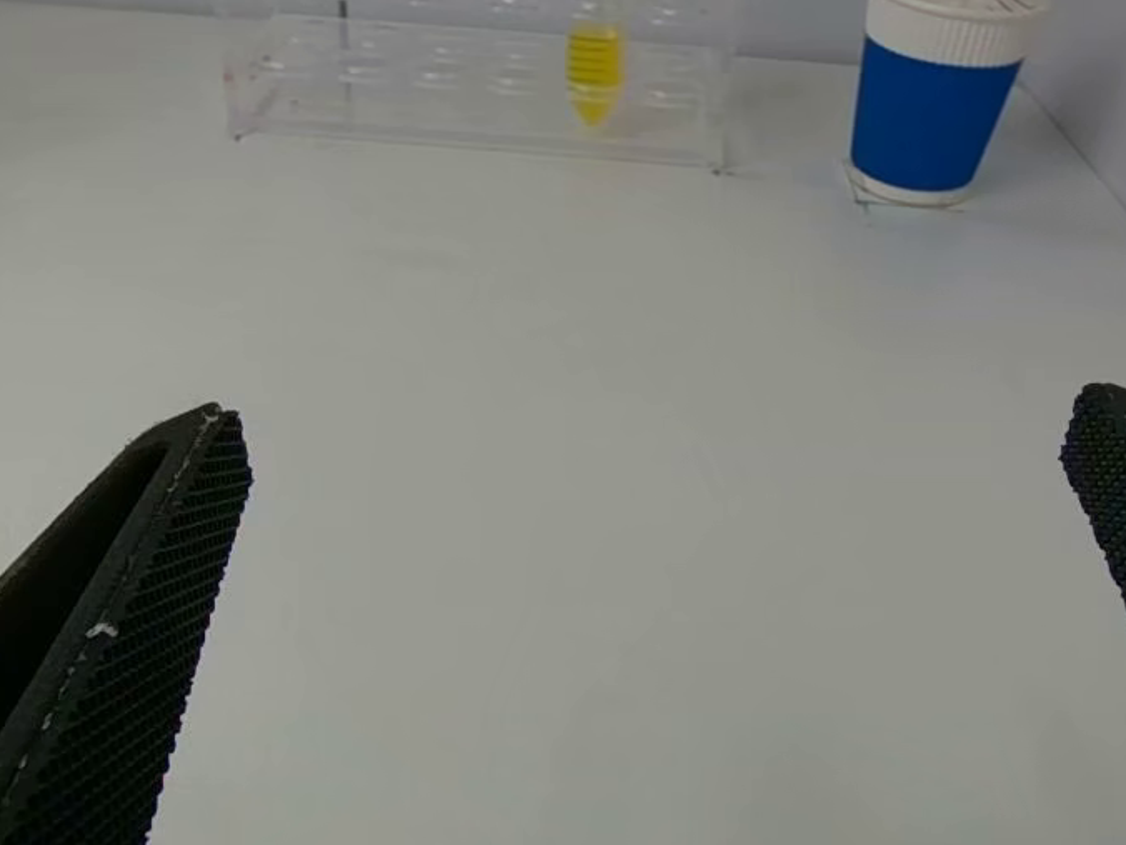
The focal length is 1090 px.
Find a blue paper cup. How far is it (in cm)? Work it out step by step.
Location: (945, 49)
Endpoints: (862, 76), (1008, 92)
Apparent size = √((1008 - 862)² + (92 - 76)²) = 147 px
True size ≈ 6.2 cm
Distance from the camera = focal length × true size / apparent size = 1090 × 6.2 / 147 = 46.0 cm
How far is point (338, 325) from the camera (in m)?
0.391
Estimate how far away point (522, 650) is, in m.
0.278
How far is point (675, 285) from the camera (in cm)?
42.9
